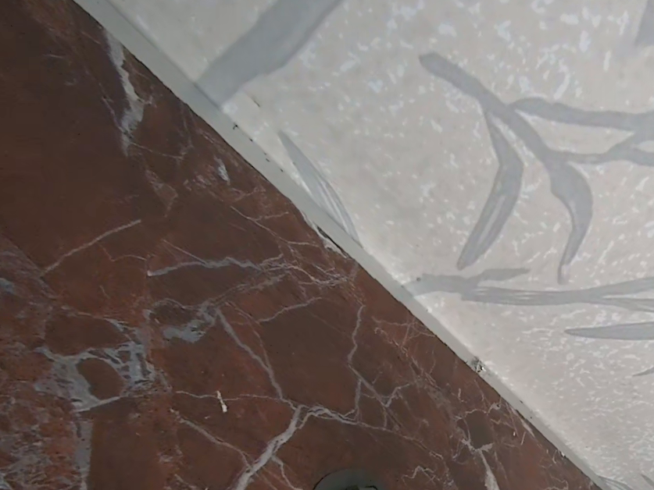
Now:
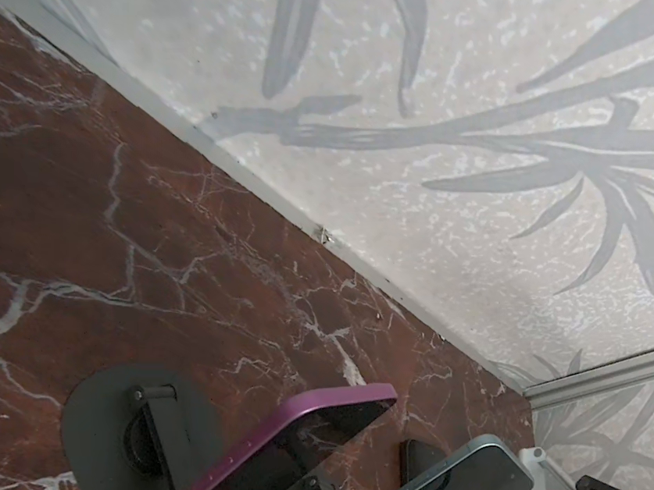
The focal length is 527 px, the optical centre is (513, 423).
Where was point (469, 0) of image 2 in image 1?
[626, 209]
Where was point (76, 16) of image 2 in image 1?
[345, 219]
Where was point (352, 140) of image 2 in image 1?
[515, 297]
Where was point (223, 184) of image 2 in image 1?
[418, 330]
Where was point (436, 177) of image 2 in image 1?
[577, 326]
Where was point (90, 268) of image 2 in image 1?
[335, 396]
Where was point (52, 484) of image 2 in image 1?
out of view
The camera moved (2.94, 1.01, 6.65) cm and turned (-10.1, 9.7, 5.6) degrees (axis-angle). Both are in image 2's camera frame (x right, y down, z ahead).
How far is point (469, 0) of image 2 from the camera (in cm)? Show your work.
Same point in image 1: (626, 209)
Lens distortion: small, but non-square pixels can throw off triangulation
Estimated depth ≈ 33.3 cm
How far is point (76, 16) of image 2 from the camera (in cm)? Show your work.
Same point in image 1: (345, 219)
Lens distortion: small, but non-square pixels can throw off triangulation
Estimated depth ≈ 30.9 cm
